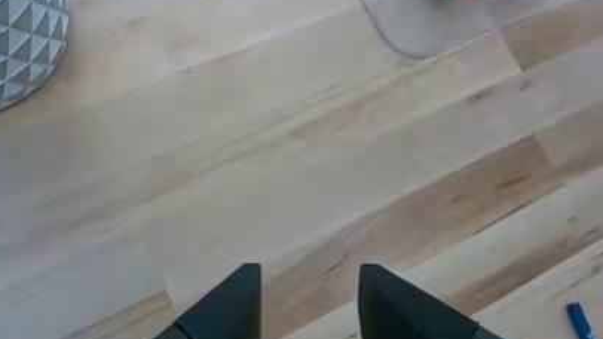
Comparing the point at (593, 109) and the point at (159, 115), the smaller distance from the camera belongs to the point at (159, 115).
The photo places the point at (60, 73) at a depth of 12 inches.
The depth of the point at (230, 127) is 12 inches.
